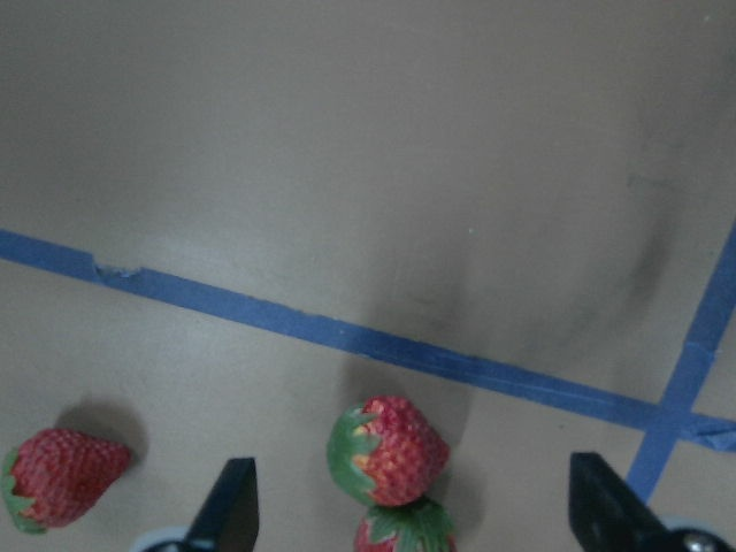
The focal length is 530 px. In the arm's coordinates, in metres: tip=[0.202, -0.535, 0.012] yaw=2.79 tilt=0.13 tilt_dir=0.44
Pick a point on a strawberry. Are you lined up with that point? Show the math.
Strawberry: pixel (60, 470)
Spot straight below the gripper: (410, 470)
Offset right in the picture: about -0.110 m
Offset up in the picture: about -0.002 m
Picture right, in the arm's axes = (cos(yaw), sin(yaw)) = (cos(2.79), sin(2.79)) = (-0.939, 0.344)
Picture up, in the arm's axes = (-sin(yaw), cos(yaw)) = (-0.344, -0.939)
Move = offset right * picture right + offset up * picture up = -0.110 * (-0.939, 0.344) + (-0.002) * (-0.344, -0.939) = (0.104, -0.036) m
New position = tip + move = (0.202, -0.535) + (0.104, -0.036) = (0.306, -0.571) m
Length of the move = sqrt(0.104^2 + (-0.036)^2) = 0.110 m
Lined up (within 0.02 m)? 0.110 >= 0.02, so no
